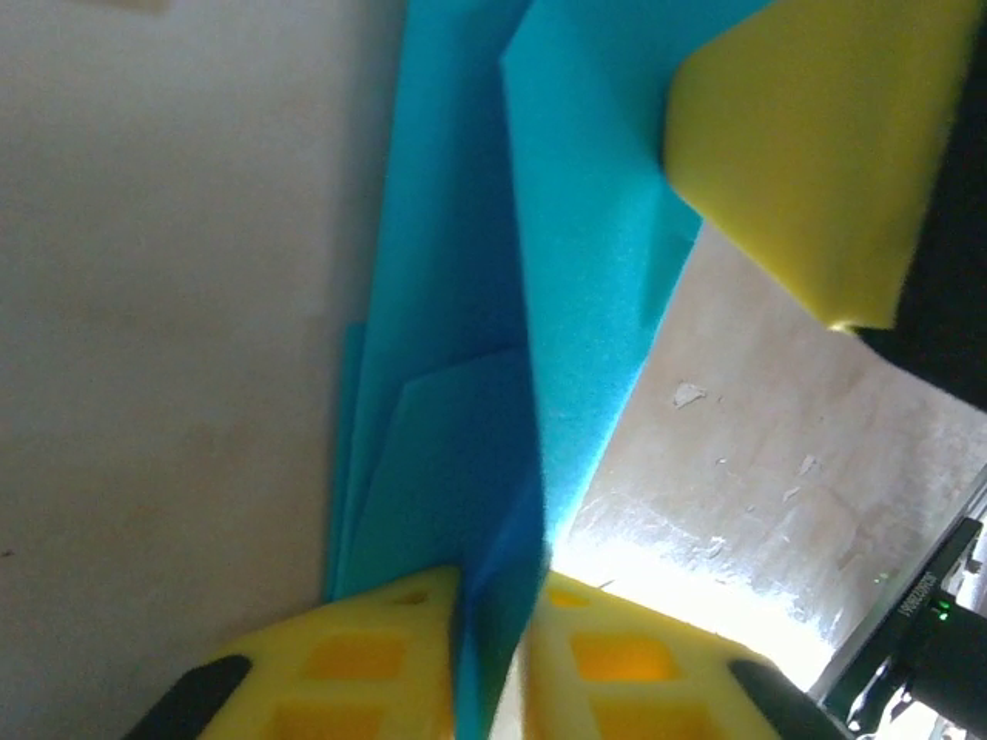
> In this image, is the partly teal paper sheet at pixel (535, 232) less than 10 centimetres from the tips of the fingers? Write 1 for yes and 0 for no.
1
